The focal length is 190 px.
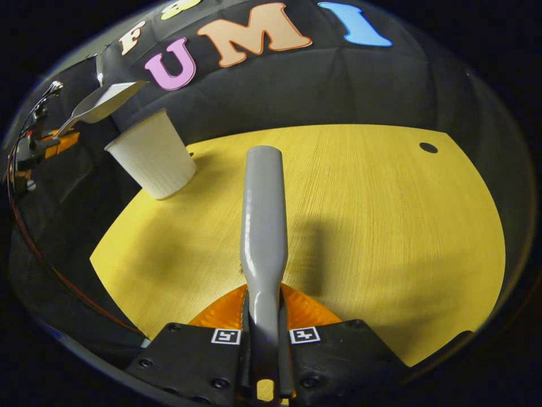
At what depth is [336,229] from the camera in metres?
0.236

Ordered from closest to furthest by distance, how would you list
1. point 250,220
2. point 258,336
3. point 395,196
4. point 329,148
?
point 258,336, point 250,220, point 395,196, point 329,148

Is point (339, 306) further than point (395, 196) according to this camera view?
No

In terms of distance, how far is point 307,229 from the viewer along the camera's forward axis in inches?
9.85

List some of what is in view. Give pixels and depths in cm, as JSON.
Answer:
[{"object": "grey broom handle", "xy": [263, 215], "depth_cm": 12.0}, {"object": "yellow bench", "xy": [381, 225], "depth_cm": 21.8}]

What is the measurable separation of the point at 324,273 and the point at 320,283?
0.014 m

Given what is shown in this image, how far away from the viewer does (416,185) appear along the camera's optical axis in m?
0.242

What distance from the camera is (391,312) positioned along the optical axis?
5.30 inches

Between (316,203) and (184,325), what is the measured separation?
0.257 m

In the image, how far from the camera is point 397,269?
16.9cm

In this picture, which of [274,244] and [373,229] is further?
[373,229]

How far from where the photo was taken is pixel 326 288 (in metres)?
0.184

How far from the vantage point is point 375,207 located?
0.790 ft

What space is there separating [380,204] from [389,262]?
0.103 meters

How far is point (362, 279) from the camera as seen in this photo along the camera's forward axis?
0.582 ft

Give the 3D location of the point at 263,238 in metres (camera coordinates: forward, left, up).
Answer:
(0.112, 0.005, -0.025)

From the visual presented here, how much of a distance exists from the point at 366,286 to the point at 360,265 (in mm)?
32

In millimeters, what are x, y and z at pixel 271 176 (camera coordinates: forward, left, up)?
(136, 0, 24)
